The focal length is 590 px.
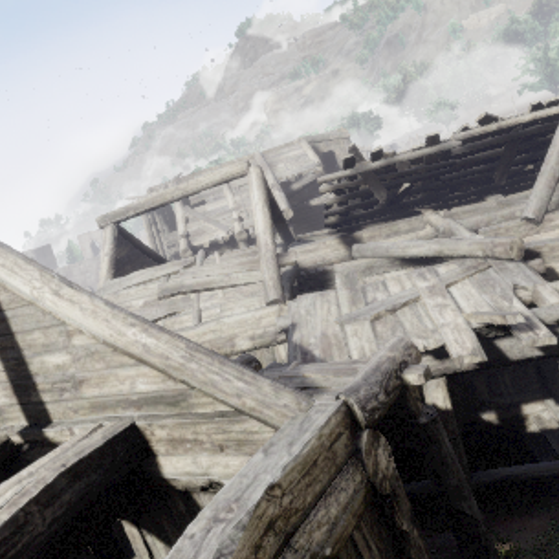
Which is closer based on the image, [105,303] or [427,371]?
[105,303]

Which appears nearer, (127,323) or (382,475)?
(382,475)

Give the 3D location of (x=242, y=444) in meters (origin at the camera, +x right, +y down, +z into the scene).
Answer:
(-0.39, 1.55, 5.81)

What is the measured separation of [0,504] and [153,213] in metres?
28.8

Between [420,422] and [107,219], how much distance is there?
12527 millimetres

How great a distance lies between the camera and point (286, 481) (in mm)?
4452

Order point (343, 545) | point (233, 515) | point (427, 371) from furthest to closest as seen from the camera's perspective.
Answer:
1. point (427, 371)
2. point (343, 545)
3. point (233, 515)

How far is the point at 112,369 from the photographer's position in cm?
647

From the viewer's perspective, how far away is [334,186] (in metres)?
18.2

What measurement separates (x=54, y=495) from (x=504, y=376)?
1020 centimetres

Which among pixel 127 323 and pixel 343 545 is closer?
pixel 343 545

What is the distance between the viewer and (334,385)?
667cm

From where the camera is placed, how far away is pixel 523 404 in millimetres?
13085

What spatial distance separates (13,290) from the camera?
672cm

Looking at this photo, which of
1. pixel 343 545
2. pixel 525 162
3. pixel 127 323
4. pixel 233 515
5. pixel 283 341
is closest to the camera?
pixel 233 515

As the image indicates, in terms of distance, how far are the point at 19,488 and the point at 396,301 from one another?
795 centimetres

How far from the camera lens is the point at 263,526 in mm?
4084

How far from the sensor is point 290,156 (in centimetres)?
2956

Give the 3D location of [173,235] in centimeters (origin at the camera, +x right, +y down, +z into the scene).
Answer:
(-661, -274, 3520)

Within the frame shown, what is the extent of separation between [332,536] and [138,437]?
2.47 m

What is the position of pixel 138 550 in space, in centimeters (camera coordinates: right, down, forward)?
(-170, 315, 713)

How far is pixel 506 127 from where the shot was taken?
16.9 m

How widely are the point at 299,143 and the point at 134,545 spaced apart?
25714mm
